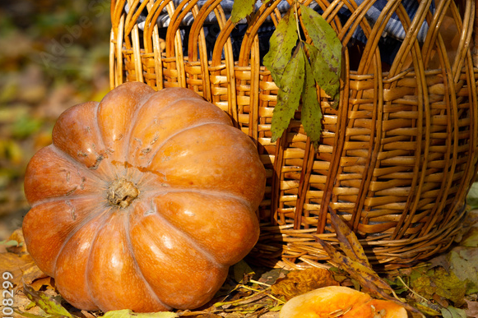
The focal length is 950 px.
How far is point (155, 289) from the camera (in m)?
0.849
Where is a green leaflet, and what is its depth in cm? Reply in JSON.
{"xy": [297, 52], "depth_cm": 86.2}
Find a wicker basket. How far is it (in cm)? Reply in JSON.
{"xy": [380, 104], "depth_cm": 88.3}
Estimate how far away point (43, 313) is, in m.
0.902
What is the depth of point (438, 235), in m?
0.974
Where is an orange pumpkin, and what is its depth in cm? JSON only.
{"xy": [143, 200], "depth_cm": 85.8}
